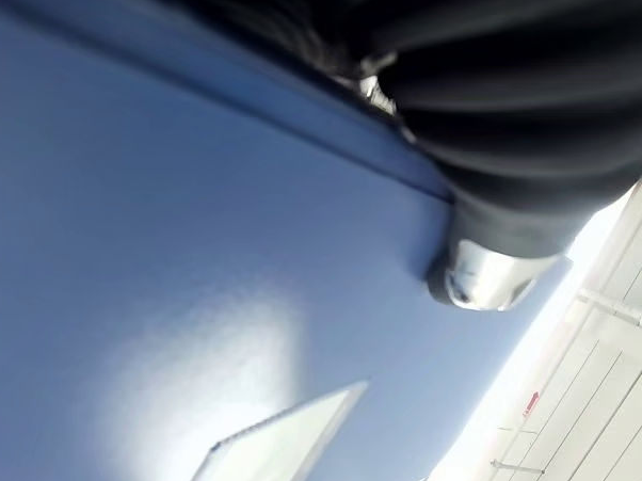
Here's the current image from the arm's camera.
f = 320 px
> How far is the folder at [176, 301] from me, looking through this camera, in inches?
The camera is 2.3 inches from the folder at [176, 301].
> Order point [237, 221] and point [558, 273] by distance to the camera: which is closest?
Point [237, 221] is nearer the lens.
> In this picture, how far from the camera is point [293, 221], in inches?
About 2.4 inches.
> I'd like the distance from the camera to point [417, 182]. Use inches.
Roughly 2.8 inches from the viewpoint.
